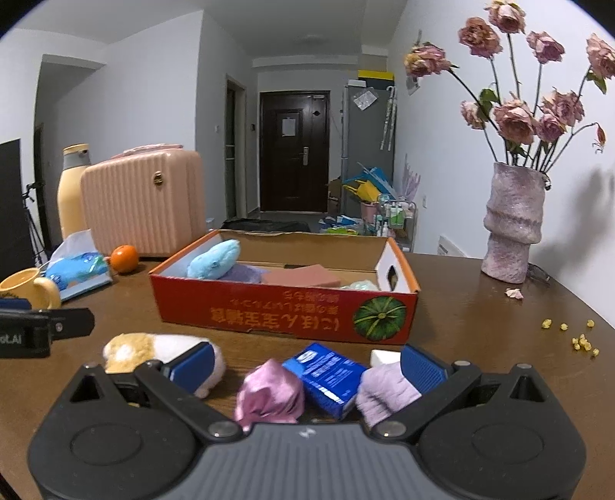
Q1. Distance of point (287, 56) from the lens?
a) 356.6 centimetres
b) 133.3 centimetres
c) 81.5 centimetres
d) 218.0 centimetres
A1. a

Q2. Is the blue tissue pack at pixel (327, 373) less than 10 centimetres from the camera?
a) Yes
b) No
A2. b

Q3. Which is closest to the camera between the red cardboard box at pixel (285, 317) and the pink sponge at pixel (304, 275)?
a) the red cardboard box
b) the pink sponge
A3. a

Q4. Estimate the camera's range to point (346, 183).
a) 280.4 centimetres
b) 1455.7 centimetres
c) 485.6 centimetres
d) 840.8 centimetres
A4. a

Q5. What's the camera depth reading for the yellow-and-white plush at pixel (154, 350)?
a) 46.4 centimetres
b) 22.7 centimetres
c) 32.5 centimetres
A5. b

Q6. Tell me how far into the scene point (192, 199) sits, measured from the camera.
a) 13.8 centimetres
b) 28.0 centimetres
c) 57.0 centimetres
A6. c

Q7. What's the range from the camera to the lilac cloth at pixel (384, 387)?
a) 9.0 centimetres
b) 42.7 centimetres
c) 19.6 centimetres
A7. c

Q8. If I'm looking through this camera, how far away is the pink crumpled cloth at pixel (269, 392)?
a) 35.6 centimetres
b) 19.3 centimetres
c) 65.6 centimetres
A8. b

